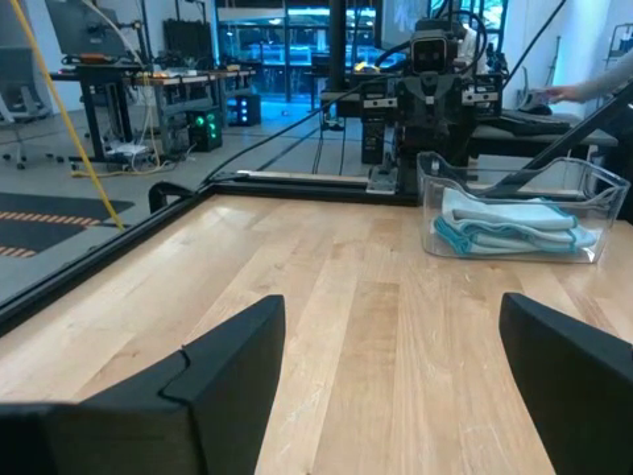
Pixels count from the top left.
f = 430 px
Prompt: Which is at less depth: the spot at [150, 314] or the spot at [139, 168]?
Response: the spot at [150, 314]

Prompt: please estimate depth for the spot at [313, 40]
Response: about 5.00 meters

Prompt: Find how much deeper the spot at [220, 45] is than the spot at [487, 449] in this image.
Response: about 4.86 meters

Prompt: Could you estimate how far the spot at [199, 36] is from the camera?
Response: about 4.94 meters

